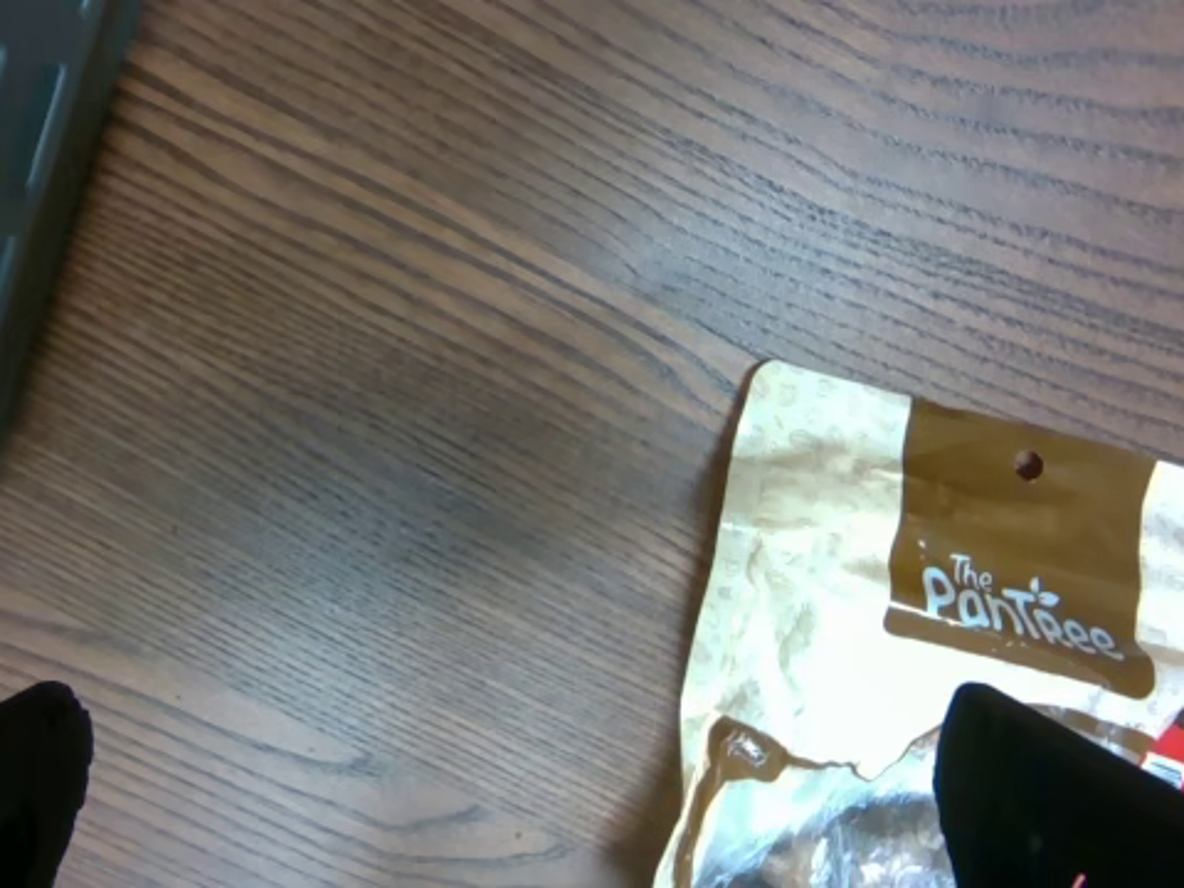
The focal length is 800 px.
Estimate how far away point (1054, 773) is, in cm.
7.1
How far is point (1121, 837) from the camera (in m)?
0.06
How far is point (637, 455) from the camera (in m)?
0.22
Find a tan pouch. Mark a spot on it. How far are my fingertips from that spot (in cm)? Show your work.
Where the fingertips would meet: pixel (492, 730), depth: about 9.5 cm
Tan pouch: pixel (958, 546), depth: about 20.6 cm
Forward = object depth - fingertip depth = 20.6 - 9.5 = 11.1 cm
Right of the fingertips: about 11.9 cm
Down from the fingertips: about -0.8 cm
Total distance = sqrt(forward^2 + right^2 + down^2) = sqrt(11.1^2 + 11.9^2 + (-0.8)^2) = 16.3 cm
